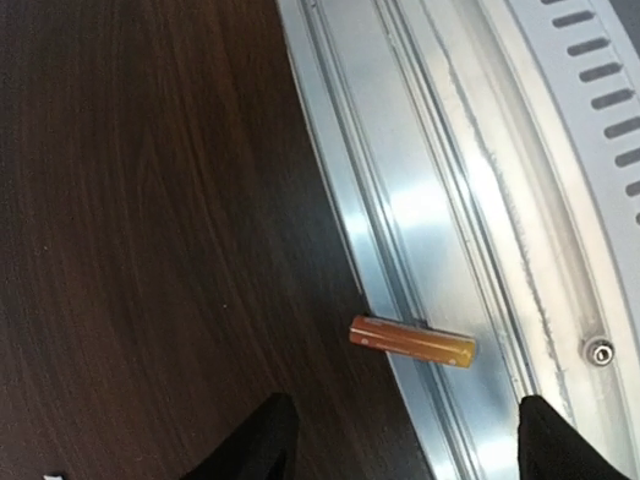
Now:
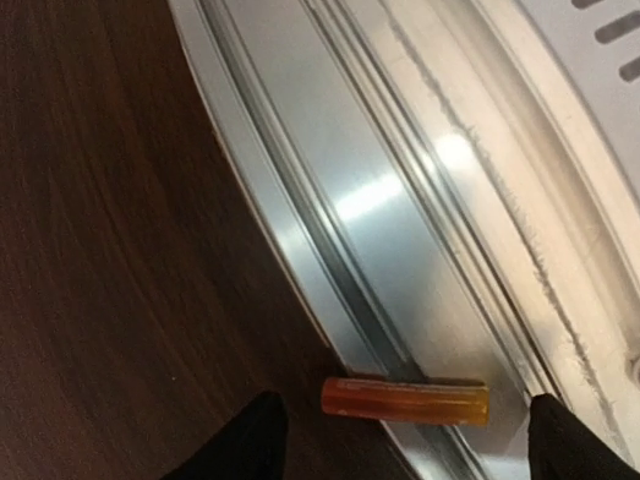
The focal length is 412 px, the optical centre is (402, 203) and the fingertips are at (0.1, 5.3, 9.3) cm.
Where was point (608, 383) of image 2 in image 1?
[563, 356]
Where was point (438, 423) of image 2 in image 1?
[431, 360]
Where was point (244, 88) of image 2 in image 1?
[334, 96]
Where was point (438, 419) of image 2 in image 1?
[432, 357]
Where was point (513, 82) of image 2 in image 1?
[527, 126]
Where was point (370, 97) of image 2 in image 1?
[425, 120]
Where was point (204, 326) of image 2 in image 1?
[265, 266]
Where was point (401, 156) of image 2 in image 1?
[441, 165]
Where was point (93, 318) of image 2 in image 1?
[160, 249]
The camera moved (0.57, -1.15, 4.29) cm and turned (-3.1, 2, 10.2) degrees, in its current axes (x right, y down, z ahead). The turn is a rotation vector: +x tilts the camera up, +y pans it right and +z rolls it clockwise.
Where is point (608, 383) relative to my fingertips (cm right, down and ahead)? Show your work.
Match in image 1: (563, 356)
Lens distortion: too large to triangulate
Estimated depth ~ 9.4 cm
Right of the camera ~ 5.6 cm
Down from the camera ~ 4.9 cm
Offset = (right, down, depth) - fingertips = (5.6, 4.9, 9.4) - (0.1, 5.3, 9.3) = (5.5, -0.4, 0.1) cm
Between the fingers? no
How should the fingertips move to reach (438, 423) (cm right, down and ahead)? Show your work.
Match in image 1: (431, 360)
Lens distortion: too large to triangulate
Estimated depth ~ 9.6 cm
Right of the camera ~ 0.9 cm
Down from the camera ~ 5.7 cm
Offset = (right, down, depth) - fingertips = (0.9, 5.7, 9.6) - (0.1, 5.3, 9.3) = (0.8, 0.4, 0.3) cm
Between the fingers? yes
